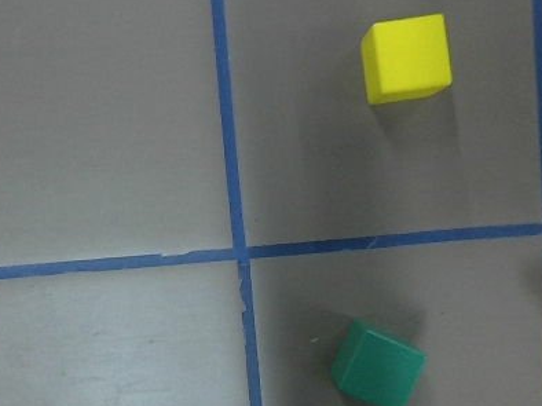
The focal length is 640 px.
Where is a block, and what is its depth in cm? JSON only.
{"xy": [406, 58], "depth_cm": 43.9}
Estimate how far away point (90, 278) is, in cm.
50.7
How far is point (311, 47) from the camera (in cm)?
48.9
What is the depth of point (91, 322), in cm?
51.0
